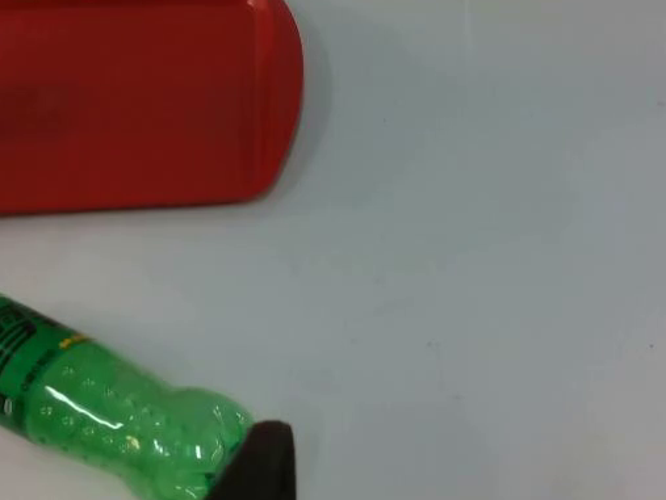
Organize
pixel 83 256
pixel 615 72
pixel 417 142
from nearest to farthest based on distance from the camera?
1. pixel 83 256
2. pixel 417 142
3. pixel 615 72

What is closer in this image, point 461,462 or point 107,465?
point 107,465

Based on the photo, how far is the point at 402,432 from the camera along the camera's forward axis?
1.396ft

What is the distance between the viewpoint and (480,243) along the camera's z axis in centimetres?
51.0

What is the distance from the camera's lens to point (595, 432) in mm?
424

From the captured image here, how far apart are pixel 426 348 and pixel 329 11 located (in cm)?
34.7

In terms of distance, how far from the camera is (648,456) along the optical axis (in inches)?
16.31

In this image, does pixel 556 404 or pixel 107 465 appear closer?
pixel 107 465

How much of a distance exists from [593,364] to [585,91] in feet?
0.798

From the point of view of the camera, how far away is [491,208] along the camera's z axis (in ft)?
1.737

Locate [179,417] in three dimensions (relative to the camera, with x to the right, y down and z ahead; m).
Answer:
(-0.073, 0.080, 0.378)

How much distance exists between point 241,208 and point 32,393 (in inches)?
7.73

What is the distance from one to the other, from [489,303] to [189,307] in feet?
0.590

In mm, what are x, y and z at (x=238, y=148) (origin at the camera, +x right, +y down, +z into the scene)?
(-67, -72, 570)

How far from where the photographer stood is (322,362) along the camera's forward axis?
0.455 meters

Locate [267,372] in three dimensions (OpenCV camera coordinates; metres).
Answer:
(-0.037, 0.069, 0.452)

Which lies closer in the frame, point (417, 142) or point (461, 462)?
point (461, 462)

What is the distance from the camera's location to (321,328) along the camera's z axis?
47.0cm

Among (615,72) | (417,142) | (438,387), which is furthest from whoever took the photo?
(615,72)

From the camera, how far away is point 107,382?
0.390 metres

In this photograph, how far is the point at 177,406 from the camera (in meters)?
0.384

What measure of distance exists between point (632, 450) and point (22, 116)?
0.470 m

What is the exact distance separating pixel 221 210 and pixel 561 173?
23.2 cm
